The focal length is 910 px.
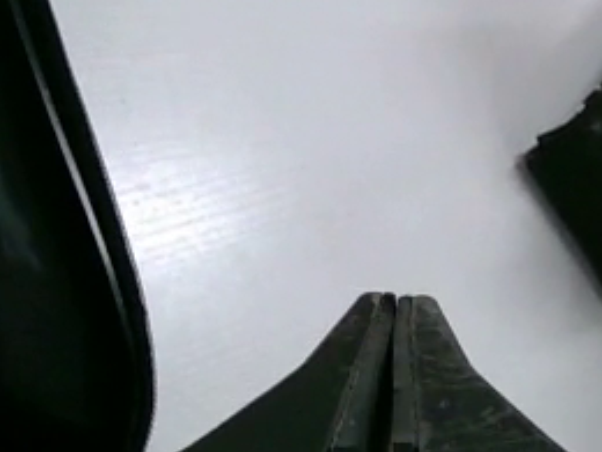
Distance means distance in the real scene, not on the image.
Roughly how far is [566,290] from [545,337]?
0.038 meters

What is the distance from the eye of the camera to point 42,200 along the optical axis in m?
0.291

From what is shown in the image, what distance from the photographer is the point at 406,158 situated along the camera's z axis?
0.497m

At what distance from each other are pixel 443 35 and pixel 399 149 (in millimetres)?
97

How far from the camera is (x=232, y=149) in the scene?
0.443 meters

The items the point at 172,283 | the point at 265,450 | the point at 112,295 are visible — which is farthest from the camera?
the point at 172,283

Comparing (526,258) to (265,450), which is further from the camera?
(526,258)

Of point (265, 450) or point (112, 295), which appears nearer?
point (265, 450)

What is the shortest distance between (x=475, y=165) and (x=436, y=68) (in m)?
0.065

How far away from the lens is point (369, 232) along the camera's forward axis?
466 mm

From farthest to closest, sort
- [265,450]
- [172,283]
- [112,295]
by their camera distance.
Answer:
1. [172,283]
2. [112,295]
3. [265,450]

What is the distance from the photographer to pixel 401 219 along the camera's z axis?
48.0cm

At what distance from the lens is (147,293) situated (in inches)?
15.53

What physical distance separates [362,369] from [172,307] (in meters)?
0.299

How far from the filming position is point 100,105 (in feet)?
1.370

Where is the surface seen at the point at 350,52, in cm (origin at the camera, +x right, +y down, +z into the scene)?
(2.9, -9.7, 50.6)

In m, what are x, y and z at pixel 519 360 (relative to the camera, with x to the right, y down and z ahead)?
(0.120, 0.073, 0.485)

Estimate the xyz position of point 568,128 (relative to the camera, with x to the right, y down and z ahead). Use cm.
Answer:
(15.8, -5.8, 52.0)

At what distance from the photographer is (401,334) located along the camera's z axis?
11.9cm

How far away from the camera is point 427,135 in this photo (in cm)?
51.2

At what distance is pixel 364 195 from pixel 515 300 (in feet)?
0.351

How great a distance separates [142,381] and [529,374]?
27.2 cm
